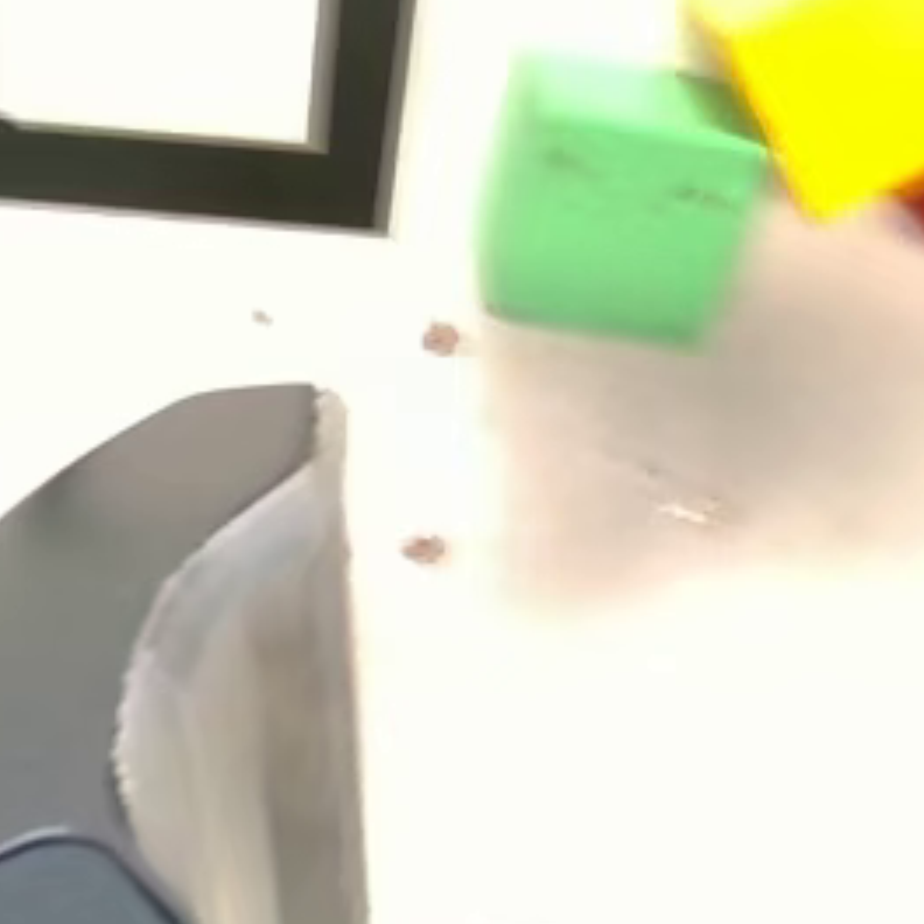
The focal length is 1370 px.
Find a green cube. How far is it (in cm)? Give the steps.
Pixel: (631, 173)
Endpoints: (595, 333), (648, 69)
Size in the image = sqrt((648 - 595)**2 + (333 - 69)**2) = 269 px
Real size ~ 5.0 cm
Distance = focal length * real size / size in the image = 1370 * 5.0 / 269 = 25.5 cm
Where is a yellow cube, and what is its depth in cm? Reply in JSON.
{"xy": [866, 36], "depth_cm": 21.9}
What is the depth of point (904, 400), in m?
0.30
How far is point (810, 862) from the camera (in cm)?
38.9
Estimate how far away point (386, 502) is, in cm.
32.0
